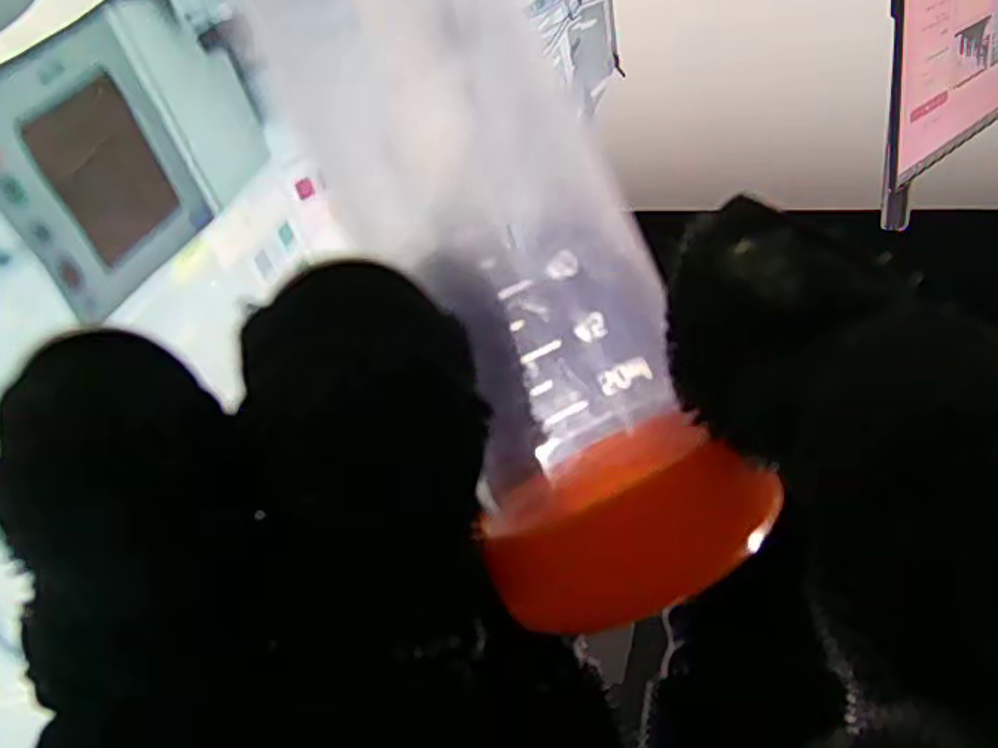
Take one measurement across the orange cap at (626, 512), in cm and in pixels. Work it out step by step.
Real size ≈ 2.2 cm
Endpoints: (592, 443), (674, 606)
Size in pixels = √((674 − 592)² + (606 − 443)²) = 182 px
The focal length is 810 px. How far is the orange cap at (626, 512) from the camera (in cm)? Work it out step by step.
Depth = focal length × real size ÷ size in pixels = 810 × 2.2 ÷ 182 = 9.8 cm
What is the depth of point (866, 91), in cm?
343.9
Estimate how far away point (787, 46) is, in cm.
340.7
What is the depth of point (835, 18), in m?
3.271
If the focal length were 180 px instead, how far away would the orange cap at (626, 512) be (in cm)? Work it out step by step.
Depth = focal length × real size ÷ size in pixels = 180 × 2.2 ÷ 182 = 2.2 cm
